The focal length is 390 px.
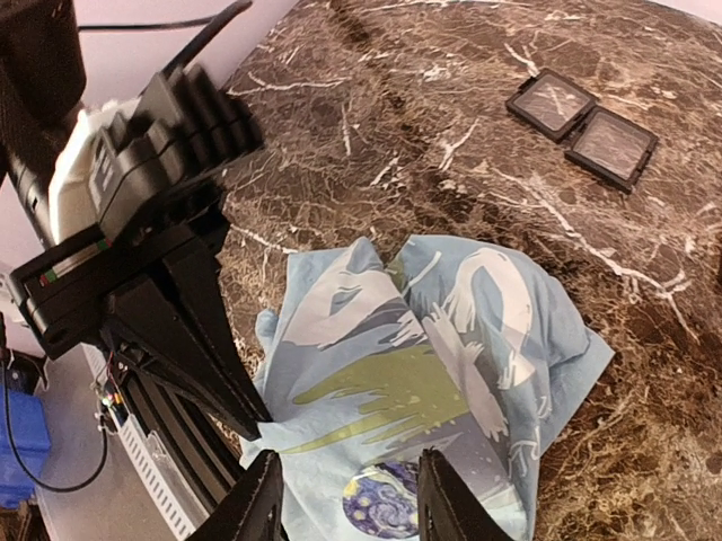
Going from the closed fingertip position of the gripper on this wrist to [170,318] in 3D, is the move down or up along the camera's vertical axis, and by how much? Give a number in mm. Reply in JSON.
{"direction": "up", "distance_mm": 35}

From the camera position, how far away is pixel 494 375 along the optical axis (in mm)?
214

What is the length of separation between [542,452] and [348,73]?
477mm

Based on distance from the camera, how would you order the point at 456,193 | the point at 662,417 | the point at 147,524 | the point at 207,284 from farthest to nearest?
1. the point at 147,524
2. the point at 456,193
3. the point at 662,417
4. the point at 207,284

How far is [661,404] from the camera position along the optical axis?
8.01 inches

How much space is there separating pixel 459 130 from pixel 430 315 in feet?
0.66

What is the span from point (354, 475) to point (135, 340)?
0.336 ft

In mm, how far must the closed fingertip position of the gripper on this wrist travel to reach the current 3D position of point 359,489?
66

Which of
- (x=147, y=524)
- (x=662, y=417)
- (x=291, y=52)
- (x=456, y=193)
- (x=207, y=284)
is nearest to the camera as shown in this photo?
(x=207, y=284)

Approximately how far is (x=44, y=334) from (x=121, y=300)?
0.104ft

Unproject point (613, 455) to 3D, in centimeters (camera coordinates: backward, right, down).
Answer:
(-20.9, 18.6, 13.1)

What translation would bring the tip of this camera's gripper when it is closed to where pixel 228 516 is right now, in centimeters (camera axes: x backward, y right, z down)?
(3.3, -2.4, -0.5)

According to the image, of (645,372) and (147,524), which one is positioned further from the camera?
(147,524)

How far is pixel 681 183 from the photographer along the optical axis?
0.24 meters

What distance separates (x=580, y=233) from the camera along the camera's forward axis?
273 mm

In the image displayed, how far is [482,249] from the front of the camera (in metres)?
0.27

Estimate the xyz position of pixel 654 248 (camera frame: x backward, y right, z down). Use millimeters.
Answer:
(-240, 240, -18)

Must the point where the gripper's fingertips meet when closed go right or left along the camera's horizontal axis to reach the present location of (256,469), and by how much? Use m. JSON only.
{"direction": "left", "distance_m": 0.022}

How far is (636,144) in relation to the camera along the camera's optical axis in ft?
0.85

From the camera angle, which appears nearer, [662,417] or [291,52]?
[662,417]

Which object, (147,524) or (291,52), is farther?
(291,52)

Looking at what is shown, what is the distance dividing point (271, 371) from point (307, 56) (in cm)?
51.2

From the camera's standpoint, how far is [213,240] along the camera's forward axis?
6.86 inches

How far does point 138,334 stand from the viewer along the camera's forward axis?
12.3 cm

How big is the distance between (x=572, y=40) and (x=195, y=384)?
475mm

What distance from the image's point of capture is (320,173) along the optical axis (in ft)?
1.39

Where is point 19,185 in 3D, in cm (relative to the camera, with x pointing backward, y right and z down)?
(-14.2, -16.6, -4.3)
